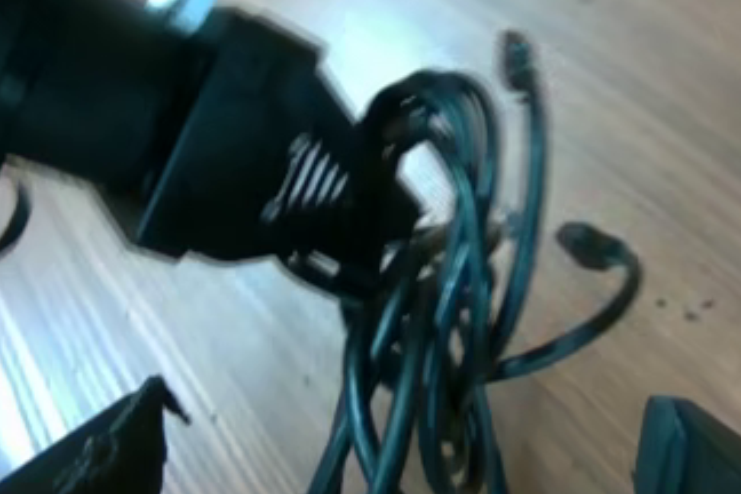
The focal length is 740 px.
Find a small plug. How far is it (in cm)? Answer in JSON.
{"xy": [593, 250], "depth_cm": 39.6}
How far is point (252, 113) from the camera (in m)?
0.191
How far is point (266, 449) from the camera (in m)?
0.386
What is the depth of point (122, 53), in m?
0.186
